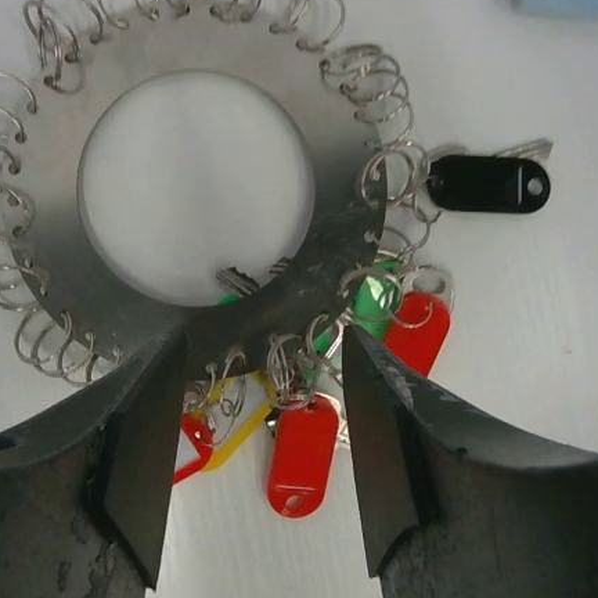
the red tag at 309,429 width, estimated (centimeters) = 2.1
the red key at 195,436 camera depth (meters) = 0.197
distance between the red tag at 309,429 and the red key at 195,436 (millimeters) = 41
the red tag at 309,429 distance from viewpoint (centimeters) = 19.6
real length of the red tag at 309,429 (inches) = 1.7
